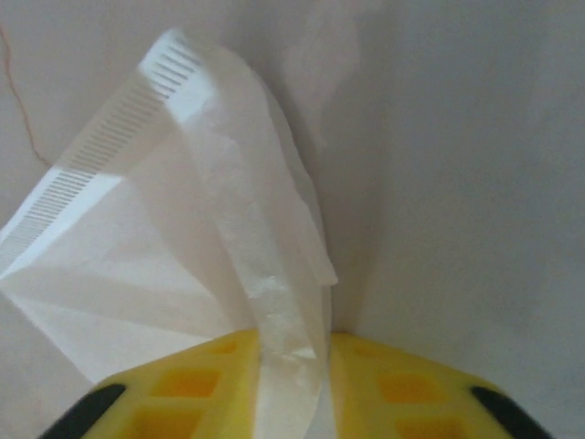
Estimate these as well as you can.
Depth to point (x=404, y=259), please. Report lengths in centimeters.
It's about 7.3 centimeters away.
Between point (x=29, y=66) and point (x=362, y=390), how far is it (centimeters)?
They're about 10.3 centimeters apart.
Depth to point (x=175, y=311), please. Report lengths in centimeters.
The depth is 9.9 centimeters.
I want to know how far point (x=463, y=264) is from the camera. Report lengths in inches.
2.7 inches.
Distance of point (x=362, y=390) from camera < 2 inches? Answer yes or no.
No.
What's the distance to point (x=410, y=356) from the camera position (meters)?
Maybe 0.076 meters.
